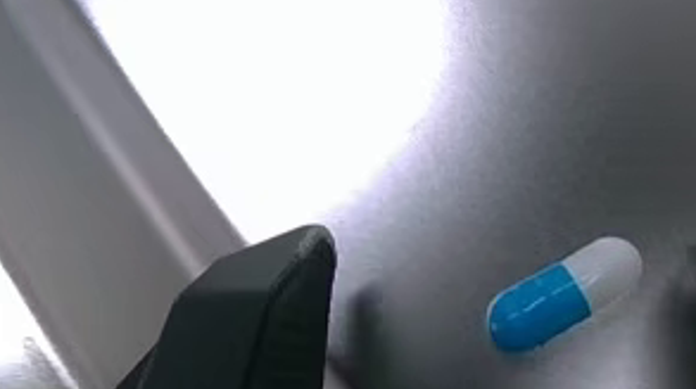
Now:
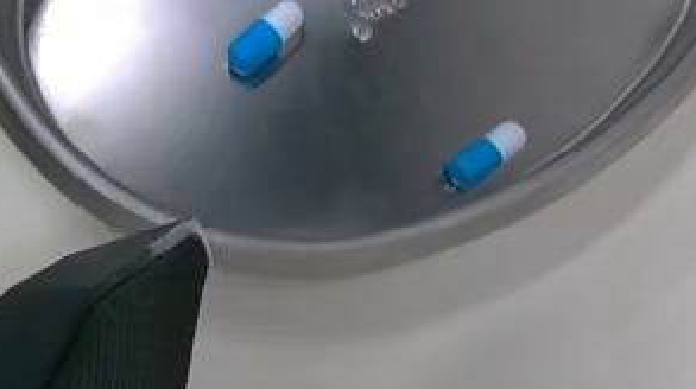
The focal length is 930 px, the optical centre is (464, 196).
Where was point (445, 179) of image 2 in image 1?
out of view
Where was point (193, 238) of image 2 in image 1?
on the gripper
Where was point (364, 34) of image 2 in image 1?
out of view
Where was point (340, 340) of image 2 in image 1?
out of view
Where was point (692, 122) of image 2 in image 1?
out of view
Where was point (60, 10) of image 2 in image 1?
out of view
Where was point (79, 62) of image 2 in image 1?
out of view
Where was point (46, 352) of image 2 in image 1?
on the gripper
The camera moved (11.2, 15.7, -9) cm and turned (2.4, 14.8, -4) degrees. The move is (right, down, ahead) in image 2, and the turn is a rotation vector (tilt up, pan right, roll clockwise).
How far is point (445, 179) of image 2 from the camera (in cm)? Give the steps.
Match in image 1: out of view, so can't triangulate
Depth ≈ 19.5 cm
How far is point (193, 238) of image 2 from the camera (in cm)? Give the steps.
Match in image 1: it moves with the camera, so can't triangulate
Depth ≈ 9.7 cm
